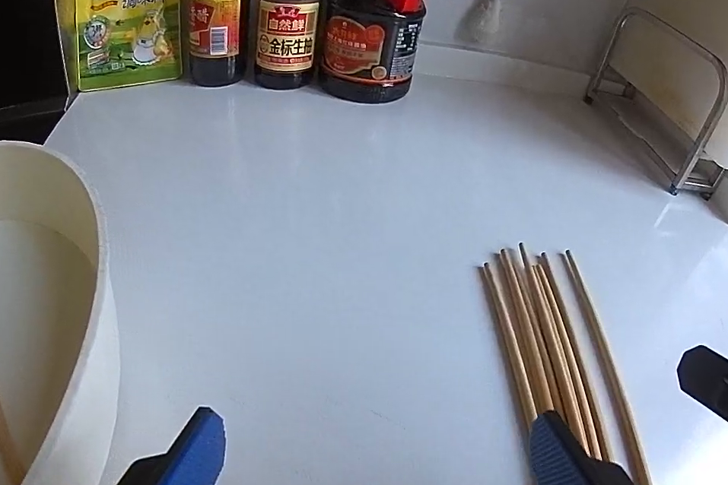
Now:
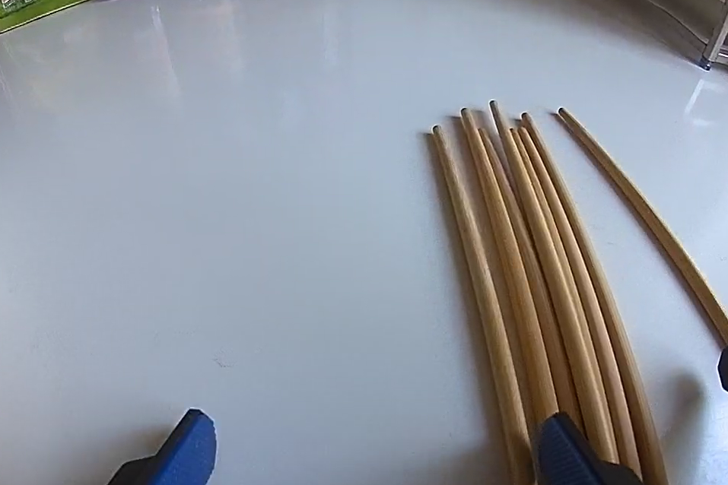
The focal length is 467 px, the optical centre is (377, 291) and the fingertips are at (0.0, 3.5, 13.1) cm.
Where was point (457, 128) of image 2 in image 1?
[499, 264]
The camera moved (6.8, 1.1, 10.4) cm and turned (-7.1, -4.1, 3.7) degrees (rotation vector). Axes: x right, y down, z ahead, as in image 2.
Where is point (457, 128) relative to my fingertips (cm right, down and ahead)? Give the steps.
In image 1: (499, 264)
Lens distortion: small
Corrected for the turn = (499, 264) rotated by (7.1, 4.1, -3.7) degrees = (534, 195)
Shift in x = 534 - 457 = 77 px
Pixels from centre = 534 - 377 = 157 px
Depth = (focal length * move right - pixels from centre * move ahead) / shift = (467 * 6.8 - 157 * 10.4) / 77 = (3175.6 - 1632.8) / 77 = 1542.8 / 77 = 20.0 cm
Right of the camera: about 3.6 cm
Down from the camera: about -7.4 cm
Offset = (right, down, depth) - fingertips = (3.6, -7.4, 20.0) - (0.0, 3.5, 13.1) = (3.6, -10.9, 6.9) cm
Between the fingers? no
